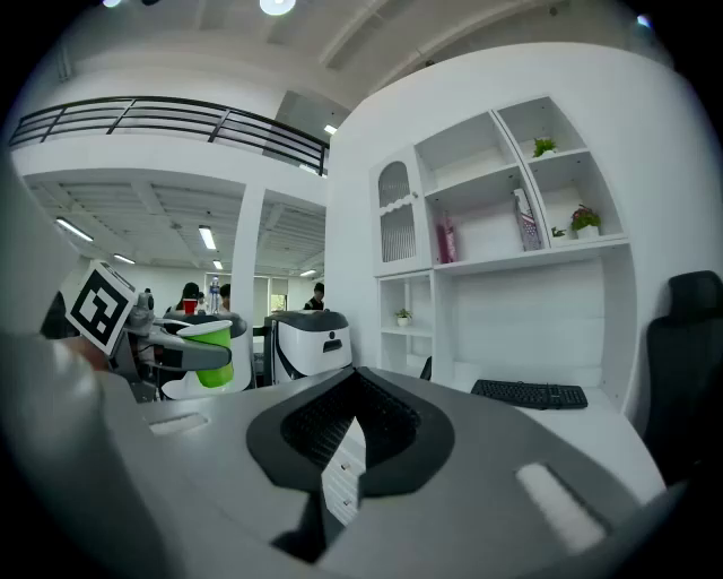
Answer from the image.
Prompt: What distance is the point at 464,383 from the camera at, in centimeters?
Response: Somewhere near 67.6 centimeters.

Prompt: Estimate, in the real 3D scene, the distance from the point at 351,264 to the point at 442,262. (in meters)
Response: Straight line: 0.904 meters.

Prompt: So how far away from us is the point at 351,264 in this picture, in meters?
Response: Looks like 1.459 meters.

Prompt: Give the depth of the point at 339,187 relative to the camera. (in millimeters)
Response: It's 1720 millimeters away.

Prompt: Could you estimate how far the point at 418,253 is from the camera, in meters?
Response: Estimated at 0.643 meters.

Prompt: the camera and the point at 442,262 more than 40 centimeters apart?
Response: yes

